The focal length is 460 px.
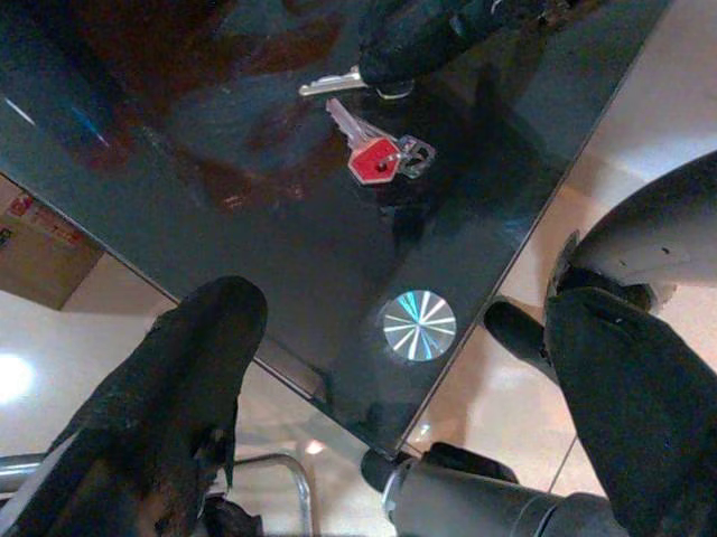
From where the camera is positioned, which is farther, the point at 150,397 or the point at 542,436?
the point at 542,436

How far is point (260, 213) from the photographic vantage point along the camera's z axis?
7.70 inches

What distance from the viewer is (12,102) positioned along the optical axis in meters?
0.221

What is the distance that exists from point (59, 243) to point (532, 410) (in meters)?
0.777

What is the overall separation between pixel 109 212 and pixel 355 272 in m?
0.114

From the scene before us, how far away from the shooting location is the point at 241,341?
0.281 ft

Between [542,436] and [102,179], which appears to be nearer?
[102,179]

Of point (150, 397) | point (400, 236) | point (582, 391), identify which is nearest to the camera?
point (150, 397)

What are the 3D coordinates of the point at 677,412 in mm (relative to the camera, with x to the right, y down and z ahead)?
(44, 20, 63)

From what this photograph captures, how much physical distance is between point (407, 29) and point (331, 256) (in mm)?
89

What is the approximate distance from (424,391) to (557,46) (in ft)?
0.551

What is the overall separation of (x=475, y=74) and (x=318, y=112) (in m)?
0.074

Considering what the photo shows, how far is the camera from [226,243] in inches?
7.61

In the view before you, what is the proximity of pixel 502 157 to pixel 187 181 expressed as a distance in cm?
13.9

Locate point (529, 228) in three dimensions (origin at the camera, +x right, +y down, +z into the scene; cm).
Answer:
(7.0, -1.7, 18.9)

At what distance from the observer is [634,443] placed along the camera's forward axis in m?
0.069

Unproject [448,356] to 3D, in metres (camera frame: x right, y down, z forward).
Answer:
(0.033, 0.033, 0.176)

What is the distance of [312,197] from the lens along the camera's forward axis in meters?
0.196

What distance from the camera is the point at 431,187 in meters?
0.195

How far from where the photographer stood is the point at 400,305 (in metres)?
0.183

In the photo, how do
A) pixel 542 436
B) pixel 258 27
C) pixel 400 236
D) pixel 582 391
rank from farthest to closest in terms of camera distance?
pixel 542 436 → pixel 258 27 → pixel 400 236 → pixel 582 391

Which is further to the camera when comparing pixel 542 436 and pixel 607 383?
pixel 542 436

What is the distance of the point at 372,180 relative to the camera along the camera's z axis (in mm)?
184
